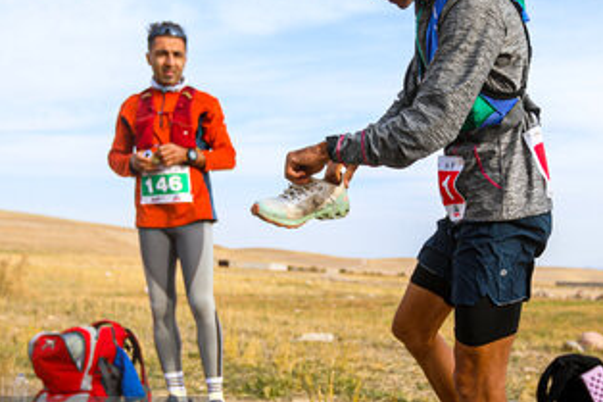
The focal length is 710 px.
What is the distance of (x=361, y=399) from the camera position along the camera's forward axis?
240 inches

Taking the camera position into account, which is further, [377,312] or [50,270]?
[50,270]

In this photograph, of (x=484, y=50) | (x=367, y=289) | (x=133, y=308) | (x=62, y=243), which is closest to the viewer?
(x=484, y=50)

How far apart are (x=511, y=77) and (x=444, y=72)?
0.28 metres

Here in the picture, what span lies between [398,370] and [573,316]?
1015 centimetres

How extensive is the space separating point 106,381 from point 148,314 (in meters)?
7.84

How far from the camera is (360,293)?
24.3 m

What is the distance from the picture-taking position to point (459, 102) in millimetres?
2321

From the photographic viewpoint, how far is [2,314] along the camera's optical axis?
483 inches

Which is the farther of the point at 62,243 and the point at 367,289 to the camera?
the point at 62,243

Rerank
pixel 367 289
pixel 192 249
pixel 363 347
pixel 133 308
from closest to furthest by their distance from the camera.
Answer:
pixel 192 249 → pixel 363 347 → pixel 133 308 → pixel 367 289

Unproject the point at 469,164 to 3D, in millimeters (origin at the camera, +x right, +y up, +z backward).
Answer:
(621, 135, -2572)

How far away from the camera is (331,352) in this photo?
29.1 ft

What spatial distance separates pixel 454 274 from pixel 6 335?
26.6ft

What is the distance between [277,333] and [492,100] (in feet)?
27.5

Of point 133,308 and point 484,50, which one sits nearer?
point 484,50

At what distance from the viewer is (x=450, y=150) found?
2652mm

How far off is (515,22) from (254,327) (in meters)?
9.31

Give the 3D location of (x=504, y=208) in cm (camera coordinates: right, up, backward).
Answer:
(73, -3, -248)

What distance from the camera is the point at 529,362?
8455mm

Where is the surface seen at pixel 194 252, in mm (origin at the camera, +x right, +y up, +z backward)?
(-704, -349, -4877)

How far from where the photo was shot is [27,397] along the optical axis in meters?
5.59

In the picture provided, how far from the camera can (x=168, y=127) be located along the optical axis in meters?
5.02
